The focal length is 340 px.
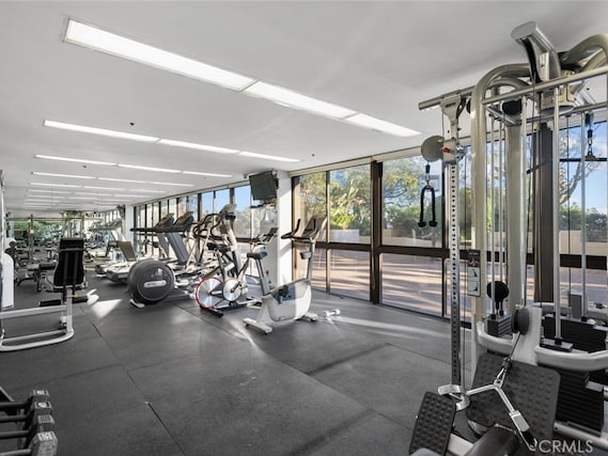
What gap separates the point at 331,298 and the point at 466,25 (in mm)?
4864

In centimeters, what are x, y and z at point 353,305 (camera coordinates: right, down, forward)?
(79, 127, 557)

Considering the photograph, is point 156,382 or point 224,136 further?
point 224,136

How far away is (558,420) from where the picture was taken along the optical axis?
201 cm

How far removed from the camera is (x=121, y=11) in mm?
1778

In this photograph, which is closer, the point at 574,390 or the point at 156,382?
the point at 574,390

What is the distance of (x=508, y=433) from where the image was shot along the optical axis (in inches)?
63.7

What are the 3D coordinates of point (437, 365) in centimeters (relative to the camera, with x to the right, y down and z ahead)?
(123, 127, 319)

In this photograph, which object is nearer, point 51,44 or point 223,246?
point 51,44

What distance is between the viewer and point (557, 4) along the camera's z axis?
6.03 feet

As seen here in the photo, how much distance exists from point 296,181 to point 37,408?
20.3 ft

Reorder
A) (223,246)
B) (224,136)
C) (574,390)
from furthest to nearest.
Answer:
(223,246) → (224,136) → (574,390)

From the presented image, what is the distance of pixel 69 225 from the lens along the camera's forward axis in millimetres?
13701

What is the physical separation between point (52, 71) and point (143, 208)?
13917 millimetres

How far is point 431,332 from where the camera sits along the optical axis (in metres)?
4.19

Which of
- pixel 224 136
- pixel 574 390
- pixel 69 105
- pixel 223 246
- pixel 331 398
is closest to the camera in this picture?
pixel 574 390

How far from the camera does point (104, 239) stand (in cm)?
1423

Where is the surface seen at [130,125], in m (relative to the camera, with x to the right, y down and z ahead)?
(-1.97, -1.16, 3.76)

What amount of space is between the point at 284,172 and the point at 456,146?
5.09m

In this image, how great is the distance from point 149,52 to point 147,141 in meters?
2.48

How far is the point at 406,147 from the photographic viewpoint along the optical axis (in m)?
5.15

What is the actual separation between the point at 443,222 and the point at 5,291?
6716 mm

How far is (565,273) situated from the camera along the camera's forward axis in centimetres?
385
